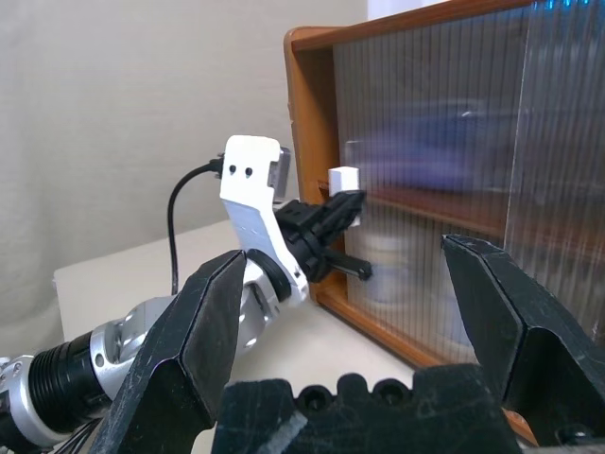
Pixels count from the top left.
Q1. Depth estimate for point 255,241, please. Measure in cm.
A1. approximately 26 cm

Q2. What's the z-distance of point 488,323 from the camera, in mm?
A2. approximately 78 mm

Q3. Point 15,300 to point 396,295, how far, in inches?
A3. approximately 28 in

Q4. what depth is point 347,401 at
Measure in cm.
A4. approximately 6 cm

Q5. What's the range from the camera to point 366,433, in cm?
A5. approximately 6 cm

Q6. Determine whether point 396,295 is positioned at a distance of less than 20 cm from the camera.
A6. no

